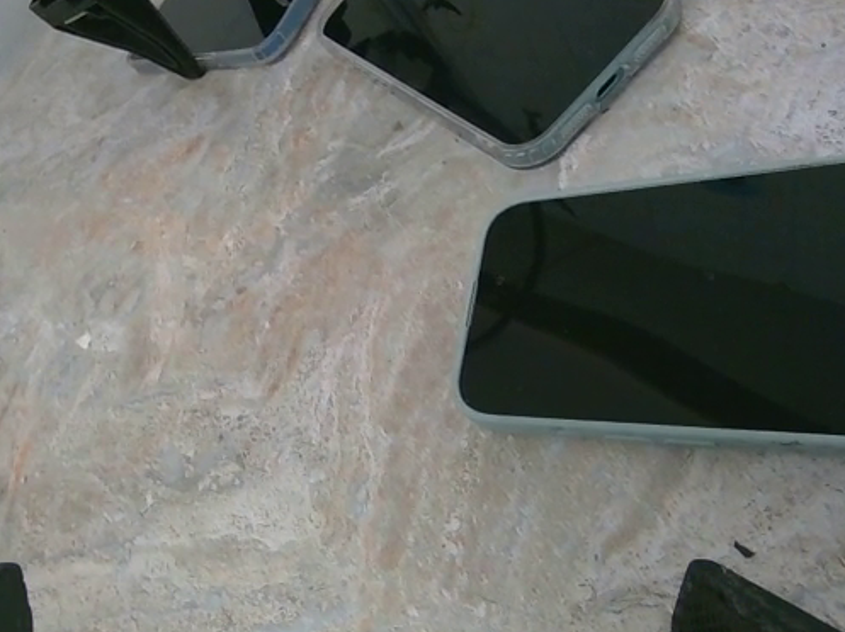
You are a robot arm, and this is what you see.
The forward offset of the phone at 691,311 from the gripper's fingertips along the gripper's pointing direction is 8.3 centimeters.
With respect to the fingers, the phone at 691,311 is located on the right.
